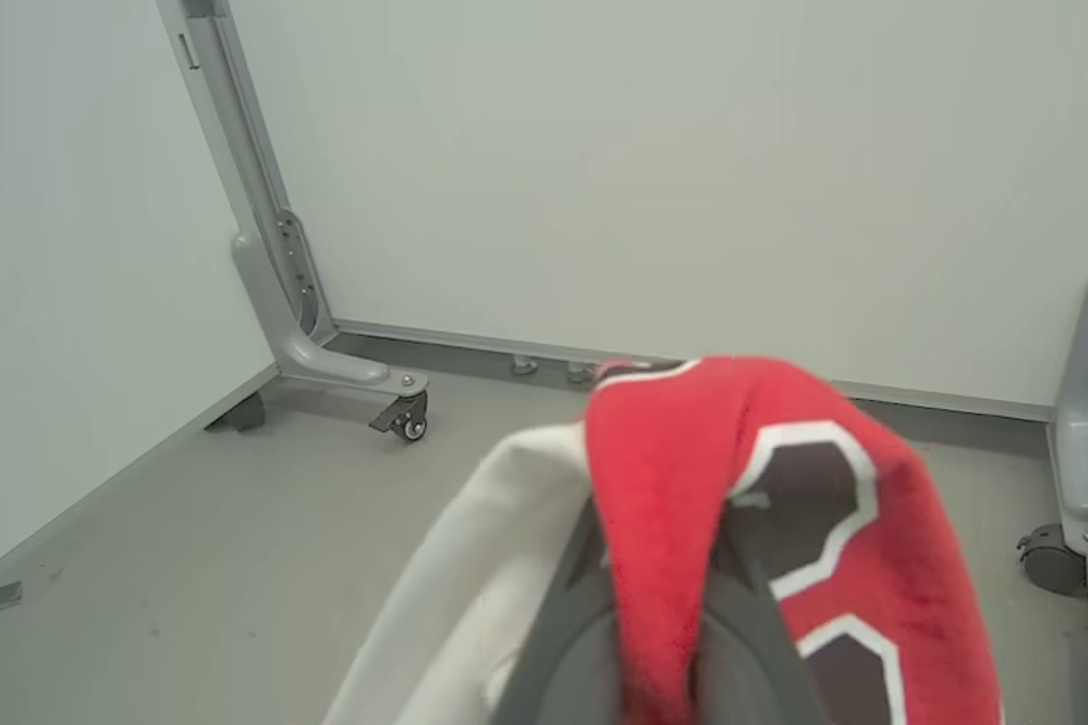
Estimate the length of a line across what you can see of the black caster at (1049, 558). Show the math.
True size ≈ 6.6 cm
Edges: (1030, 534), (1078, 595)
Size in the image = √((1078 - 1030)² + (595 - 534)²) = 78 px
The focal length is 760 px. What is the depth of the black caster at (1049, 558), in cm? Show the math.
Distance = focal length × true size / size in the image = 760 × 6.6 / 78 = 64.3 cm
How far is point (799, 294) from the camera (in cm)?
82.6
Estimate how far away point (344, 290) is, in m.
1.05
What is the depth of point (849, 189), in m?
0.75
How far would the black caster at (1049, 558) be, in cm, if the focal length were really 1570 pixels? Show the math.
Distance = focal length × true size / size in the image = 1570 × 6.6 / 78 = 132.8 cm
